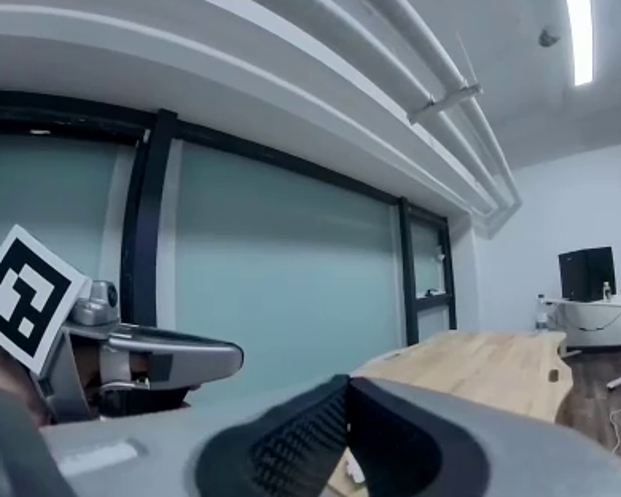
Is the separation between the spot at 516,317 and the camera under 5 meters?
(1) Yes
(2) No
1
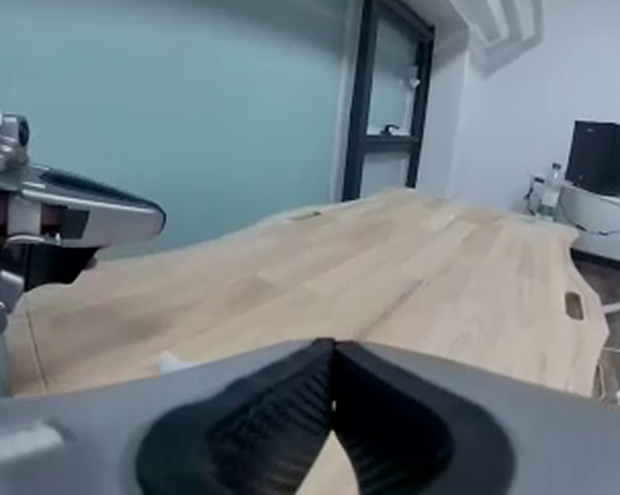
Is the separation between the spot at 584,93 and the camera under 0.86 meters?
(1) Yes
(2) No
2
